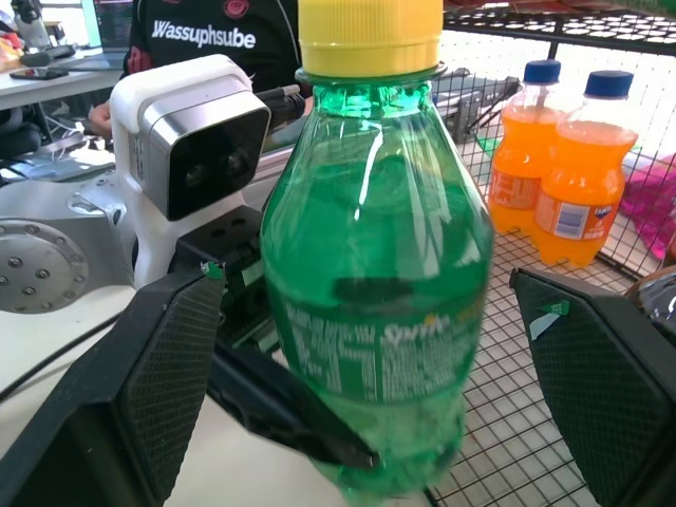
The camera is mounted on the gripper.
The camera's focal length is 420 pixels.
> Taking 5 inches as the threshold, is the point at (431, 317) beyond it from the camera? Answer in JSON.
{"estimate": false}
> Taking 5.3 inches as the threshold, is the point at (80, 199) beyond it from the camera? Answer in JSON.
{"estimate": true}
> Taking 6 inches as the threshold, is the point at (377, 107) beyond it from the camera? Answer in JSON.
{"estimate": false}
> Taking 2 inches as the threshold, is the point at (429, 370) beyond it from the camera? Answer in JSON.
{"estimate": true}
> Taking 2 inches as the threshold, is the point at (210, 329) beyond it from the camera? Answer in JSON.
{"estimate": true}
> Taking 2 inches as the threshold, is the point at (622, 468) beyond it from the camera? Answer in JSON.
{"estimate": true}
